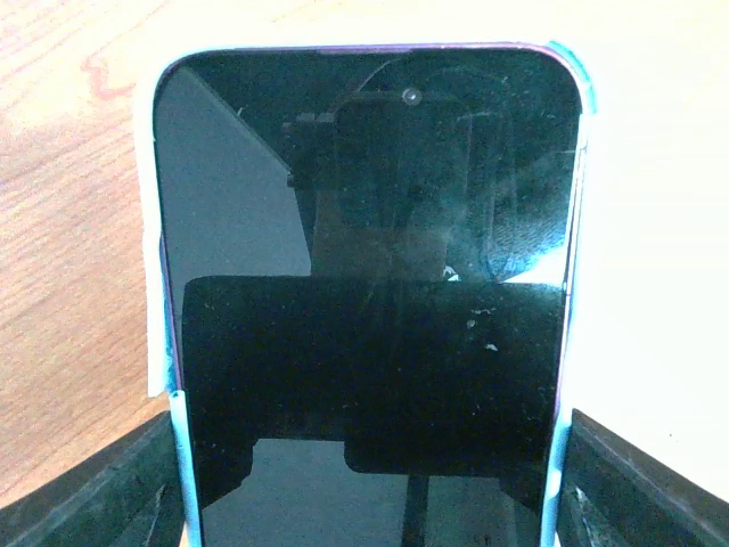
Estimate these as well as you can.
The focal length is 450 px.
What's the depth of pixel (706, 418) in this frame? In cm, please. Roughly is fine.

20 cm

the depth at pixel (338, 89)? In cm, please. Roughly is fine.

7 cm

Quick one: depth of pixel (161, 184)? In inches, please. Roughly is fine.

3 in

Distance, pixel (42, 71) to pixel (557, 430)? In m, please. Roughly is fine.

0.24 m

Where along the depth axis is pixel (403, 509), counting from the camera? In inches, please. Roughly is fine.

3 in

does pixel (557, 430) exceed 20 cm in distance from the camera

no

